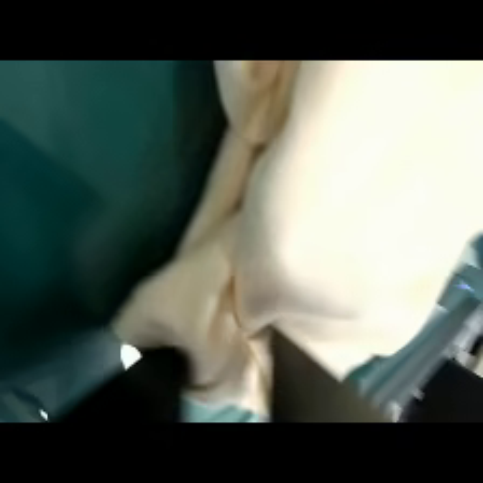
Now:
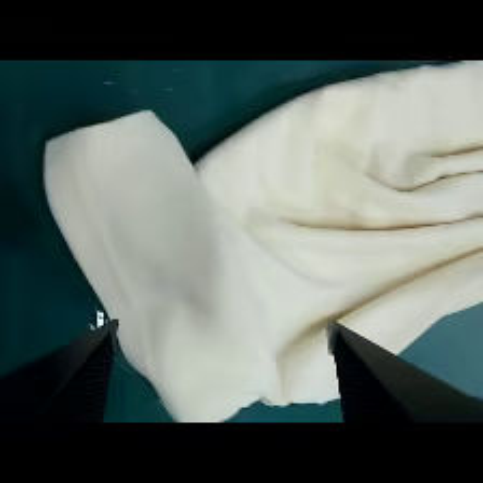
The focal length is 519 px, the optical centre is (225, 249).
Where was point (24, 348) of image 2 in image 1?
out of view
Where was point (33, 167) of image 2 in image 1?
out of view
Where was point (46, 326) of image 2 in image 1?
out of view
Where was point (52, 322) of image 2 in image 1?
out of view
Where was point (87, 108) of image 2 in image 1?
out of view
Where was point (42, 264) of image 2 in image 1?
out of view
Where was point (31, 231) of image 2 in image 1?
out of view
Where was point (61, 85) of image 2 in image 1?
out of view
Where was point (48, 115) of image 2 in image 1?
out of view
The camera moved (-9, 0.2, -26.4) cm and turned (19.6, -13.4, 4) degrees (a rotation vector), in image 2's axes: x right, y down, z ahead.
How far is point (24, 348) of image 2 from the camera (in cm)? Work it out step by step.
Same point in image 1: out of view, so can't triangulate
Depth by eye ~ 26.5 cm
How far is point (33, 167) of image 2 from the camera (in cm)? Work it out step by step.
Same point in image 1: out of view, so can't triangulate
Depth by eye ~ 24.9 cm
